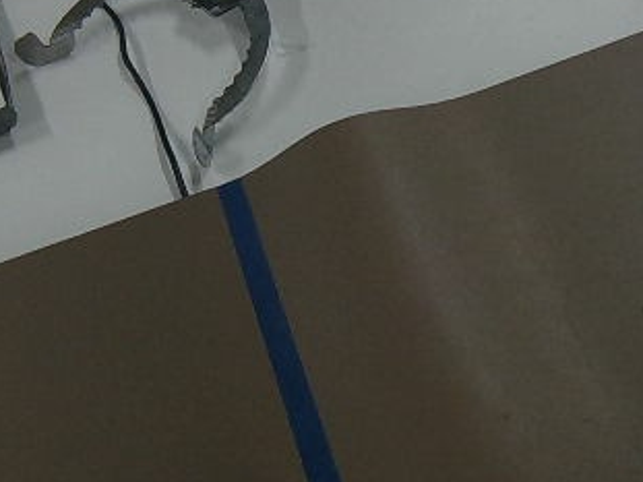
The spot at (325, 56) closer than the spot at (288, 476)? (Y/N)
N

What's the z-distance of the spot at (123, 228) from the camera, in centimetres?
37.9 centimeters

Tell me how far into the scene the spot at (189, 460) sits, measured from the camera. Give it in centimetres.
32.0 centimeters

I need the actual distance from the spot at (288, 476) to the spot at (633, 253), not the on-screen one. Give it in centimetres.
14.0 centimeters

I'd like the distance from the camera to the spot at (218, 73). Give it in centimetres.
56.5 centimeters

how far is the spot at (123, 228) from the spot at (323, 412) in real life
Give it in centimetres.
11.5 centimeters

